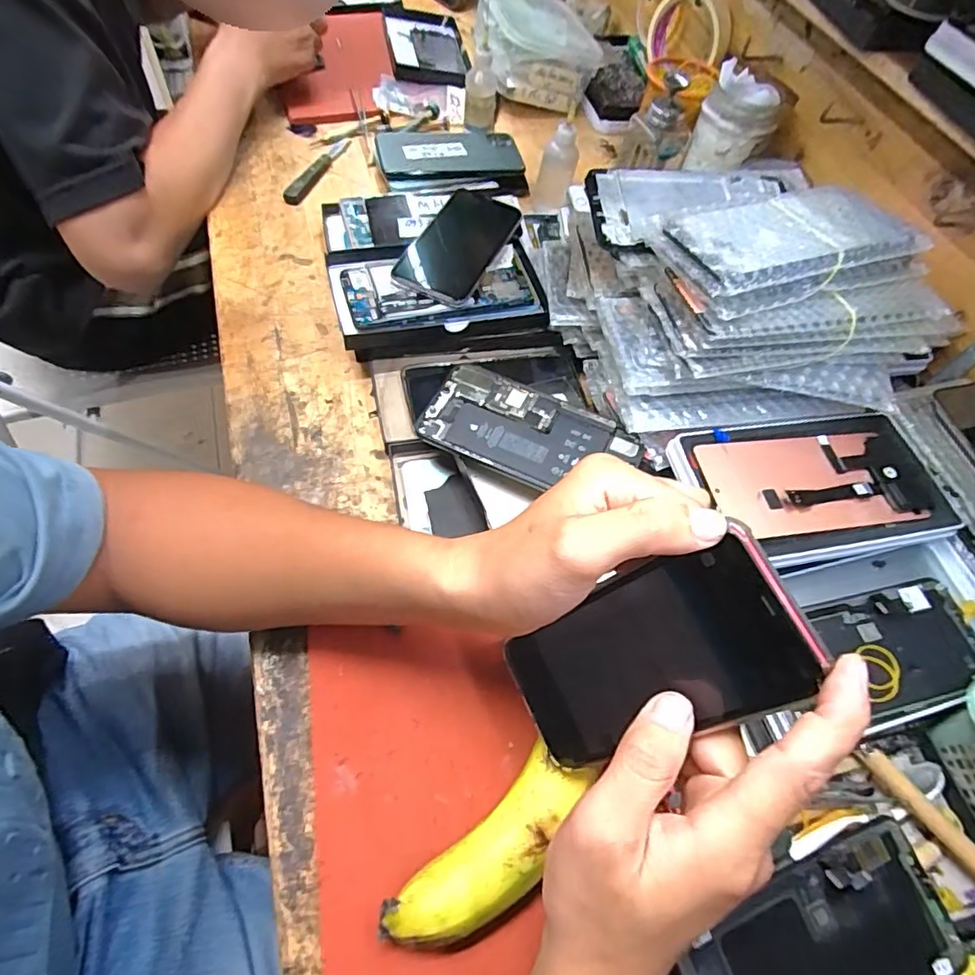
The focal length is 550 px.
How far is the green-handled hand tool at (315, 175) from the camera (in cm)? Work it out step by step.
Edge pixels: (345, 138), (286, 204)
Physical size across the view: about 9.5 cm
Apparent size = sqrt((345 - 286)^2 + (204 - 138)^2) = 89 px
Distance = focal length * physical size / apparent size = 550 * 9.5 / 89 = 58.7 cm
